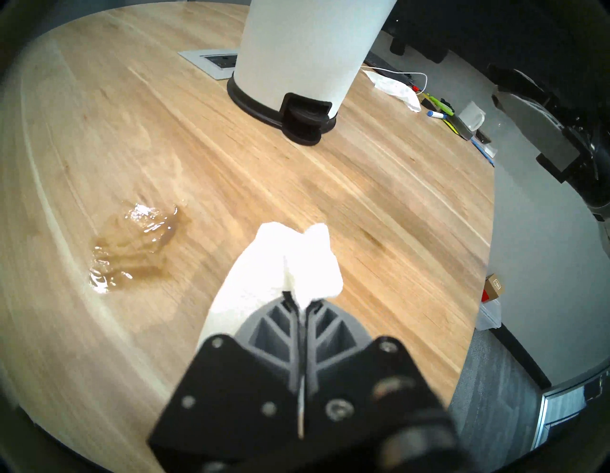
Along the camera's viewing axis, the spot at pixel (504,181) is 91.7 centimetres out.
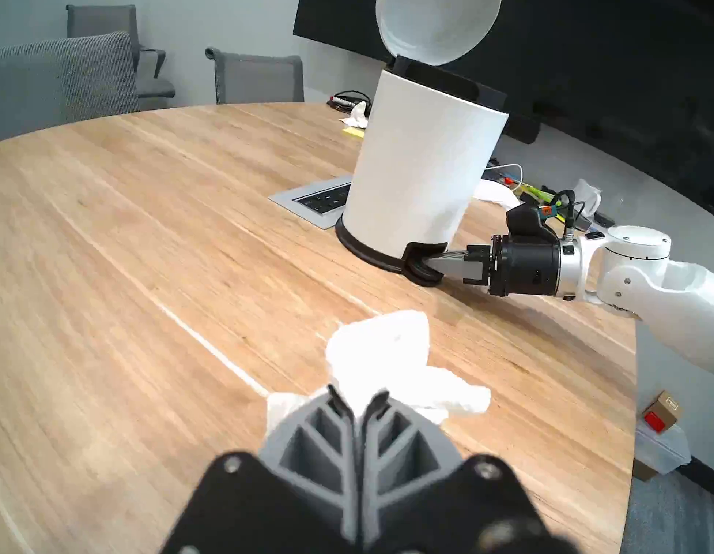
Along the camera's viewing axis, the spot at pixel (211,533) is 5.6 centimetres out.
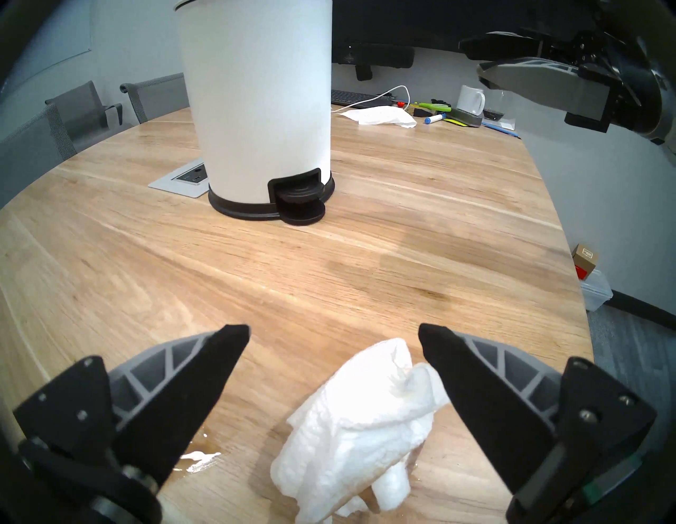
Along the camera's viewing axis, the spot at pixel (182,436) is 6.4 centimetres out.
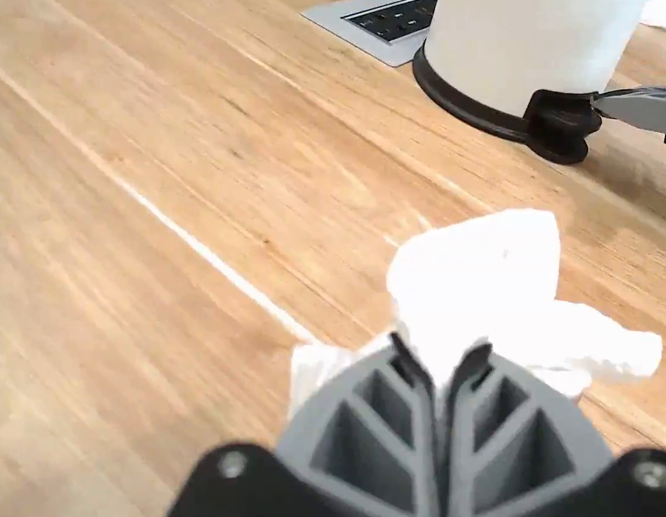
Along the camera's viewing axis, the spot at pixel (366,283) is 33.6 centimetres out.
